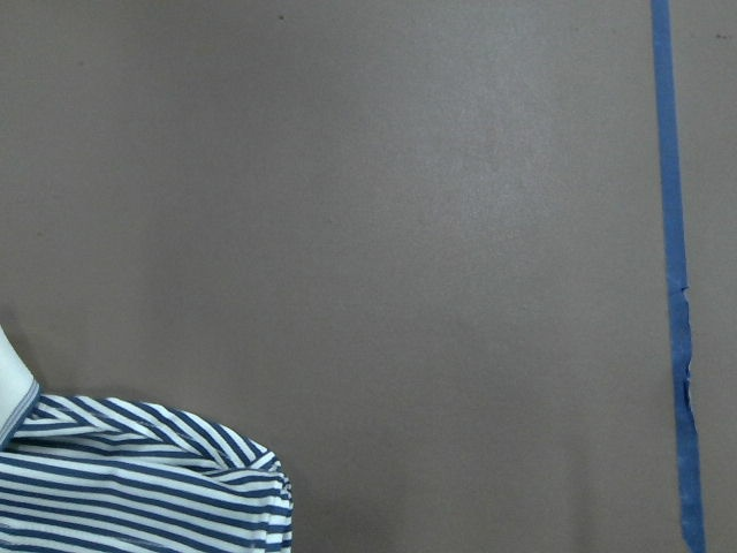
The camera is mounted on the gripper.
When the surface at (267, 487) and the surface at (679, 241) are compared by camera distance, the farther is the surface at (679, 241).
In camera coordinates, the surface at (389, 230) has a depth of 276 mm.
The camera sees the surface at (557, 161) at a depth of 283 mm.
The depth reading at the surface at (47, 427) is 242 mm.
